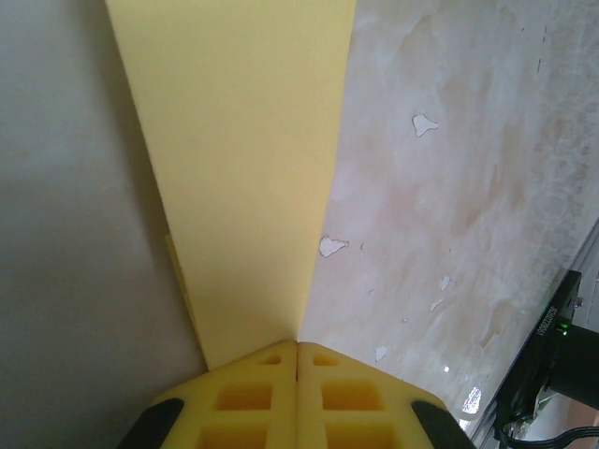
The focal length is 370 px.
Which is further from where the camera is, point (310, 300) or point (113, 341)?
point (310, 300)

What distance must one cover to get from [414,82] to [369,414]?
9.1 cm

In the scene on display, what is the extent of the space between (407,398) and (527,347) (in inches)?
12.03

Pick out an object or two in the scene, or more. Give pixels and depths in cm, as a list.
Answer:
- green light (564,326): 32.4 cm
- paper (244,168): 6.9 cm

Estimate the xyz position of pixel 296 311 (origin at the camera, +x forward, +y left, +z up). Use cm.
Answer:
(8.9, -0.1, -2.0)

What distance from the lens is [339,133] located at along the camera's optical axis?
90 mm

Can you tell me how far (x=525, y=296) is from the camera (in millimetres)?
266

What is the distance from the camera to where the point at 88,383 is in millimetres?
61

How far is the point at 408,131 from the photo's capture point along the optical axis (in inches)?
4.39

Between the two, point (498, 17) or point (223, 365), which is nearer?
point (223, 365)

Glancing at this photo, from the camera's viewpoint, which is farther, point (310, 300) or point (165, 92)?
point (310, 300)

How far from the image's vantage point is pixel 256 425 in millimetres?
59

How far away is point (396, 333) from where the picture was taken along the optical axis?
0.14 metres

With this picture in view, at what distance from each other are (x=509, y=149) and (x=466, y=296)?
0.243 ft

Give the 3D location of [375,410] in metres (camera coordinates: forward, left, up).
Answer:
(0.067, -0.015, -0.034)

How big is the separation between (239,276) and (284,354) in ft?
0.07

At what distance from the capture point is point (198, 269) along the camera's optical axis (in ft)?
0.22

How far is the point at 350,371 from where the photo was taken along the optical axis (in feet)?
0.25
